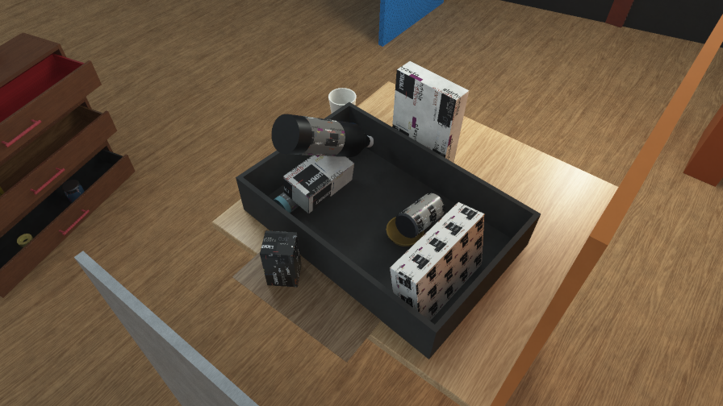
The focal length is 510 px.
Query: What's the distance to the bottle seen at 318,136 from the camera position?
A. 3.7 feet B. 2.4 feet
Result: A.
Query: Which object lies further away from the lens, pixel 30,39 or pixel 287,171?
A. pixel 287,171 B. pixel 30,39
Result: B.
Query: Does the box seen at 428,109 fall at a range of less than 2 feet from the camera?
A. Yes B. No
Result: B.
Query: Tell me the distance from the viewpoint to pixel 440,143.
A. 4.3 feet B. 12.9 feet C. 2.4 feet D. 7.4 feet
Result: A.
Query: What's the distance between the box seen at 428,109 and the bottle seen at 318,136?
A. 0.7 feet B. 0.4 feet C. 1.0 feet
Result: C.
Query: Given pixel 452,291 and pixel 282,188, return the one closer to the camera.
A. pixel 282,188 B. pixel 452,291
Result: B.
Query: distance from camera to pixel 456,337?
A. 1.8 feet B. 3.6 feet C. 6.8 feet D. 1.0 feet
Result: B.
